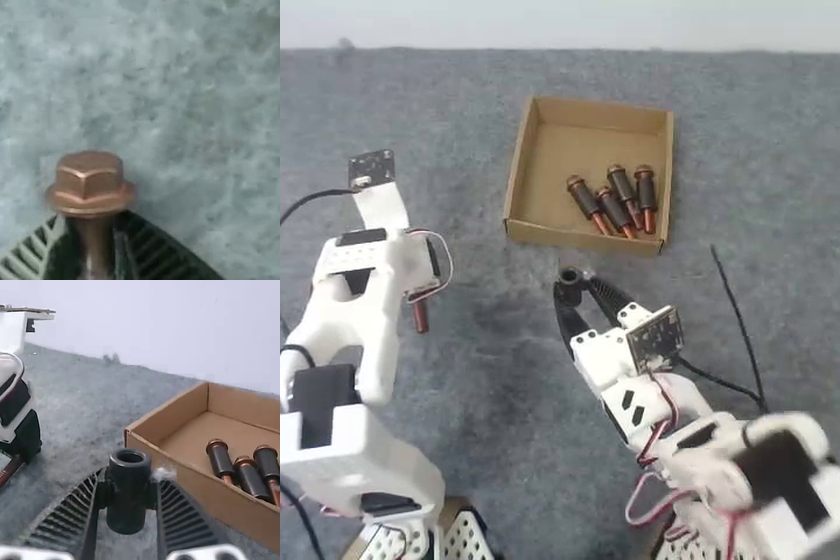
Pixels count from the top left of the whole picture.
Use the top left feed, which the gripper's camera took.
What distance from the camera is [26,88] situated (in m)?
0.121

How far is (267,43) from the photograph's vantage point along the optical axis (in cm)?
12.3

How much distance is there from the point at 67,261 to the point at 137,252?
1.7 centimetres

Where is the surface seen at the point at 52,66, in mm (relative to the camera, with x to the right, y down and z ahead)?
(-21, -18, 120)

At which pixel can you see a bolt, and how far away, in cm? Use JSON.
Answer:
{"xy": [89, 189], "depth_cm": 10.6}

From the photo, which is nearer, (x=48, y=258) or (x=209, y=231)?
(x=48, y=258)

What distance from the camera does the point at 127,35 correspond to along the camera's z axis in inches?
4.75

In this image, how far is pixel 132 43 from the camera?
4.76 inches

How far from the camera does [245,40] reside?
0.122 metres

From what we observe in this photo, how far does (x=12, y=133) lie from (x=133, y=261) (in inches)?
1.75

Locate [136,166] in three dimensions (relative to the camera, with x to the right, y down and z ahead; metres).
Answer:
(-0.001, 0.007, 0.124)

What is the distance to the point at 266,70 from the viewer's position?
12.3 cm

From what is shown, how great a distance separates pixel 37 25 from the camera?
4.70 inches

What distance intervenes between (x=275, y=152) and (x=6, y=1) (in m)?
0.076

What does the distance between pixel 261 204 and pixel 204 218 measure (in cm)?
1.5

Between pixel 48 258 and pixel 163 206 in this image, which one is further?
pixel 163 206

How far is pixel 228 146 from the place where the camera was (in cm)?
12.5
